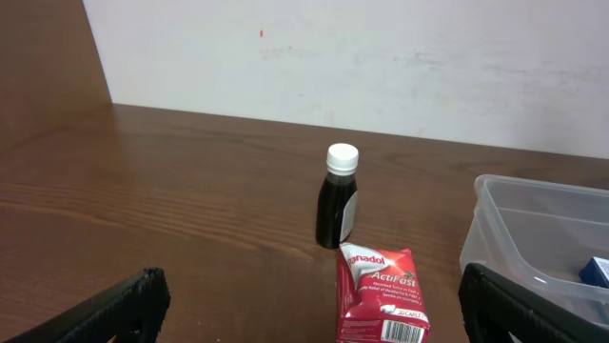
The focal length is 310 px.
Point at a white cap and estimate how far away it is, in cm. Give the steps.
Position in the image: (343, 153)
Edges: (342, 143), (342, 174)
Apparent size = 174 - 143 = 31 px
True size ≈ 3.1 cm
Distance = focal length × true size / apparent size = 310 × 3.1 / 31 = 31.0 cm
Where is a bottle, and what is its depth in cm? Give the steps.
Position in the image: (337, 200)
Edges: (320, 193), (355, 198)
Apparent size = √((355 - 320)² + (198 - 193)²) = 35 px
True size ≈ 3.7 cm
Distance = focal length × true size / apparent size = 310 × 3.7 / 35 = 32.8 cm
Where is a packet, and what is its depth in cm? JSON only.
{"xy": [382, 309], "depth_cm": 23.7}
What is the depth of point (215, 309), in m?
0.272
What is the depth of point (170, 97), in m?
0.666
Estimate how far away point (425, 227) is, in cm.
37.8
